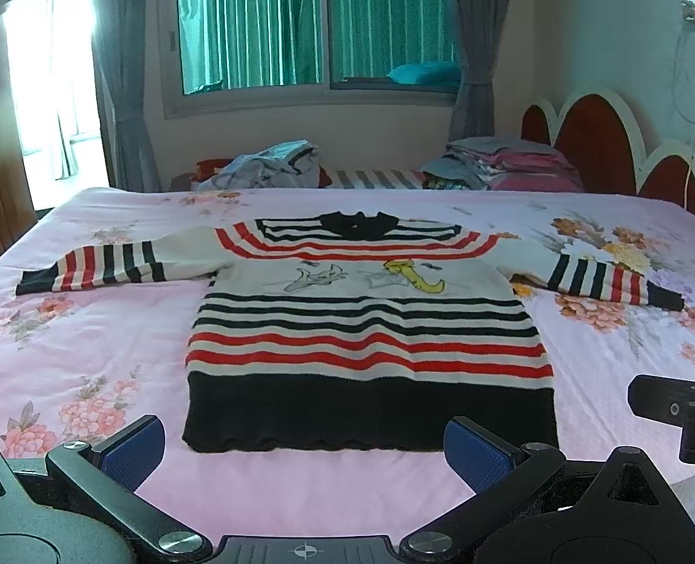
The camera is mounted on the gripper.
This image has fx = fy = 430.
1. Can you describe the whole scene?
A bedroom is seen from behind a gripper, with a long-sleeved sweater laid out on a bed. Piles of folded fabric sit at the far side, below a window with teal curtains behind it. Grey curtains hang on either side of the window, and bright light comes in from the left.
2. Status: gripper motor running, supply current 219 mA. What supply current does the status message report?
219 mA
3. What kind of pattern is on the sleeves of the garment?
Black and red stripes
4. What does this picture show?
A knitted sweater is spread out flat on a bed, with a gripper in the foreground.
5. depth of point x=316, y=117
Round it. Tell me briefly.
Close to 2.18m.
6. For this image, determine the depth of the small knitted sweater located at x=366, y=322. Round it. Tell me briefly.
Its depth is about 0.56m.
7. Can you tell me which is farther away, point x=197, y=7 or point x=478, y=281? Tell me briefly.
Point x=197, y=7 lies farther out.
